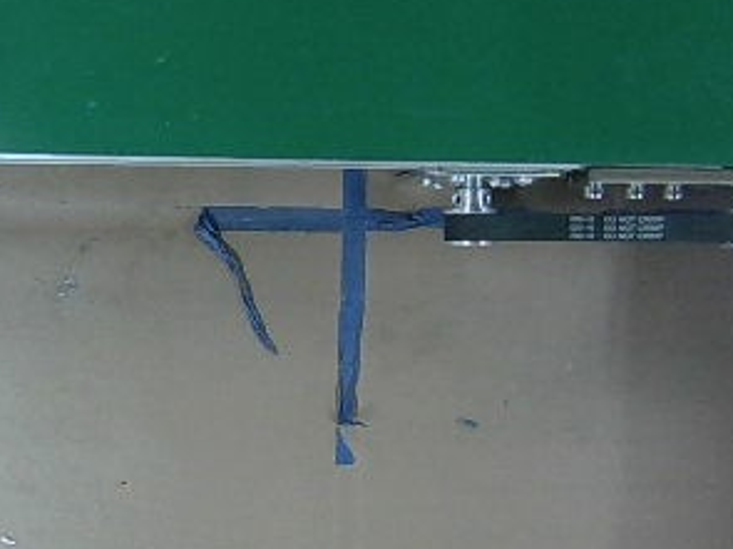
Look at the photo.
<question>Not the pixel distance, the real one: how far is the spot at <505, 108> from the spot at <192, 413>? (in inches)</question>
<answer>6.9</answer>
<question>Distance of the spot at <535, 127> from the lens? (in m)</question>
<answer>0.419</answer>
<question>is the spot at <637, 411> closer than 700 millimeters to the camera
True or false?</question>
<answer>True.</answer>
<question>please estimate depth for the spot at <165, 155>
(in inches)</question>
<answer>15.7</answer>
